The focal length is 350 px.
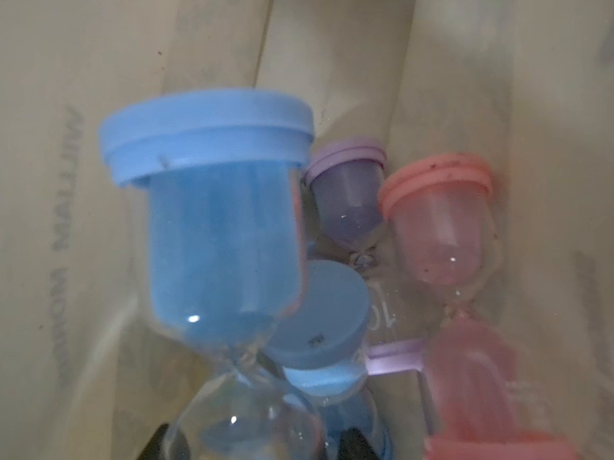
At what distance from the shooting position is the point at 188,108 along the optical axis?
6.3 centimetres

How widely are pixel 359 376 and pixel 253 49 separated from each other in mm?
165

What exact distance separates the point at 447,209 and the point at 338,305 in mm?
53

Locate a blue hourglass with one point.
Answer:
(217, 235)

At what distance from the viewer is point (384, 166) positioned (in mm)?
176

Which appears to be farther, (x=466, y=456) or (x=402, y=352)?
(x=402, y=352)

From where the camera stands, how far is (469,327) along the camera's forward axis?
0.409 ft

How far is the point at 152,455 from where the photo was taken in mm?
78

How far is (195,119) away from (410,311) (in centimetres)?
11.4

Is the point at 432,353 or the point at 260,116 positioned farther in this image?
the point at 432,353

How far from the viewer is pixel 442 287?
13.8 cm

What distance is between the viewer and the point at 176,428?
0.071 m

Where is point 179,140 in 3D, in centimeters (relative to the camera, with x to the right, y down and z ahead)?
(-2.4, -1.6, 6.4)

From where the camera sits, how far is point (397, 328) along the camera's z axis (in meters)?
0.143

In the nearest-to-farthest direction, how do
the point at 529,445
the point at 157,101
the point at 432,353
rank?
1. the point at 157,101
2. the point at 529,445
3. the point at 432,353

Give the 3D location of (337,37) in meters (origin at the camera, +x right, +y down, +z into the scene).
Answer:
(0.015, -0.098, 0.196)

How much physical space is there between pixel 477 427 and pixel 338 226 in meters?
0.092

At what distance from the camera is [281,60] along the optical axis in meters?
0.202

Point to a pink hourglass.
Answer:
(440, 224)
